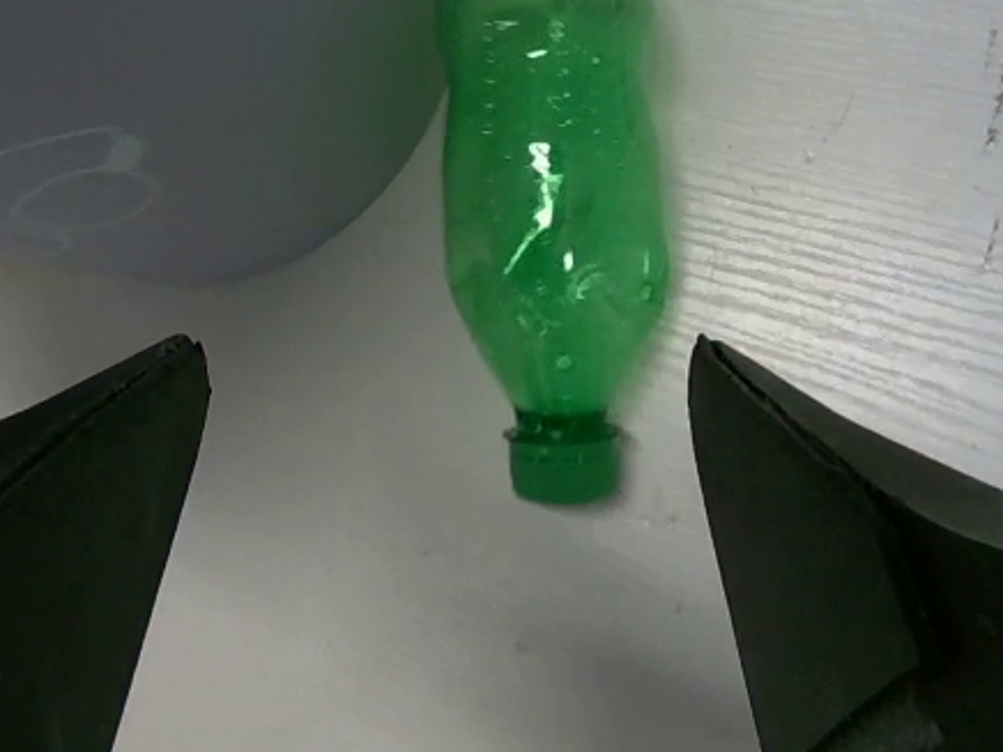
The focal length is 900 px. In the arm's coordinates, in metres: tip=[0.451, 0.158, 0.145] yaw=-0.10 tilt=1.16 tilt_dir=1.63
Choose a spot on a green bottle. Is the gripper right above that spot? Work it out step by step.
Green bottle: at (553, 187)
Spot straight below the gripper: (589, 409)
Error right in the image ≈ -0.003 m
Error up in the image ≈ 0.055 m
Image right, in the arm's axes = (cos(yaw), sin(yaw)) = (cos(-0.10), sin(-0.10)) = (0.995, -0.100)
Image up, in the arm's axes = (-sin(yaw), cos(yaw)) = (0.100, 0.995)
Move = error right × image right + error up × image up = -0.003 × (0.995, -0.100) + 0.055 × (0.100, 0.995) = (0.003, 0.055) m
Goal = tip + move = (0.451, 0.158) + (0.003, 0.055) = (0.454, 0.213) m
Distance to move = √(0.003² + 0.055²) = 0.055 m
Lined up (within 0.02 m)? 0.055 ≥ 0.02, so no
